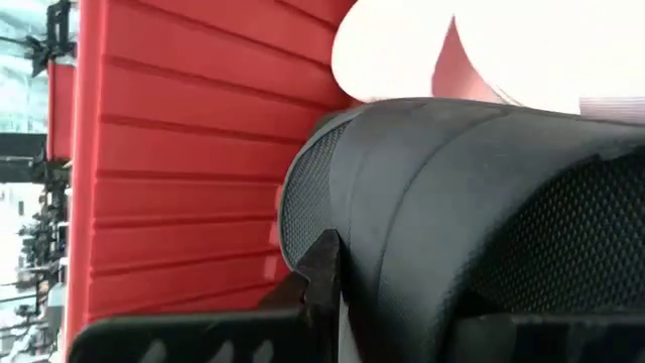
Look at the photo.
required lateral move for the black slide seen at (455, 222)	right
